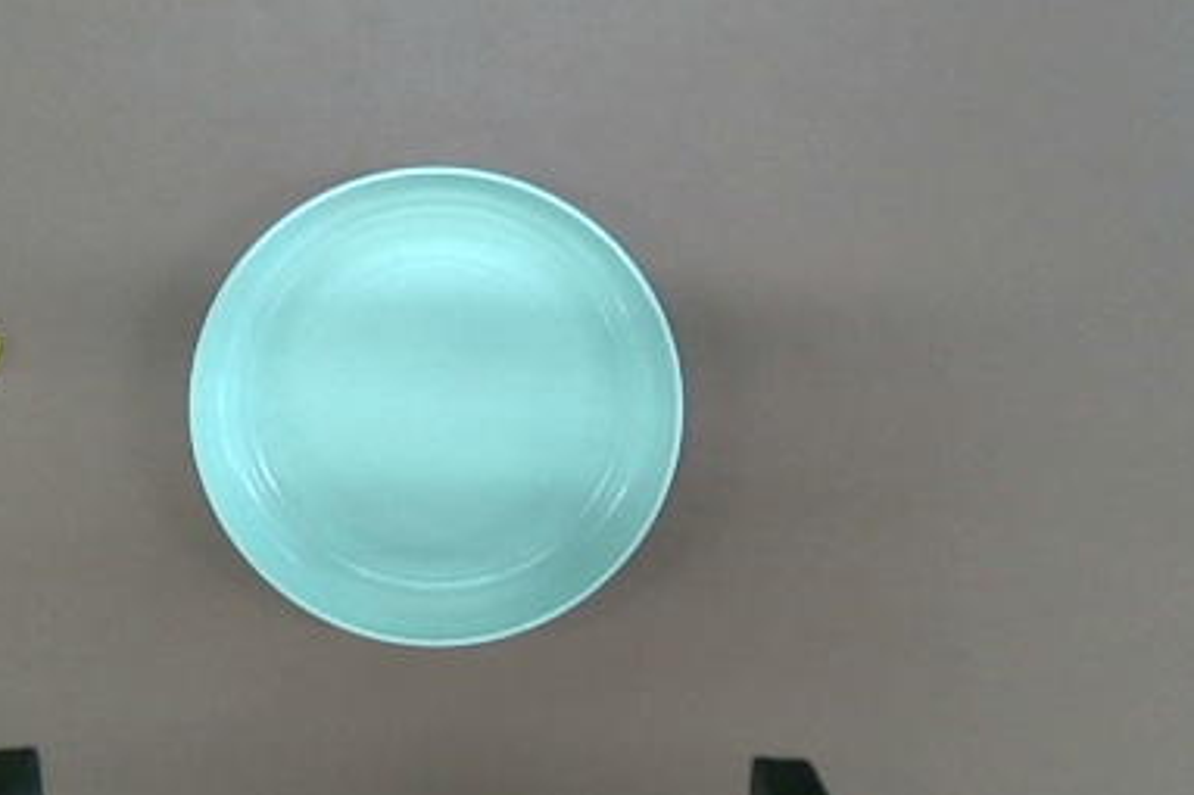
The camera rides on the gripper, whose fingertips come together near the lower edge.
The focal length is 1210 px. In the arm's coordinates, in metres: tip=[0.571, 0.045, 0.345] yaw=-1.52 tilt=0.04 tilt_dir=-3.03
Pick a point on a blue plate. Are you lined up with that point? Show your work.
Blue plate: pixel (434, 388)
Spot straight below the gripper: (451, 361)
Gap right in the image ≈ -0.007 m
Gap up in the image ≈ -0.011 m
Image right, in the arm's axes = (cos(yaw), sin(yaw)) = (cos(-1.52), sin(-1.52)) = (0.051, -0.999)
Image up, in the arm's axes = (-sin(yaw), cos(yaw)) = (0.999, 0.051)
Move = gap right × image right + gap up × image up = -0.007 × (0.051, -0.999) + (-0.011) × (0.999, 0.051) = (-0.011, 0.006) m
Target = tip + move = (0.571, 0.045) + (-0.011, 0.006) = (0.560, 0.051) m
Distance to move = √((-0.011)² + 0.006²) = 0.013 m
Lined up (within 0.02 m)? 0.013 < 0.02, so yes
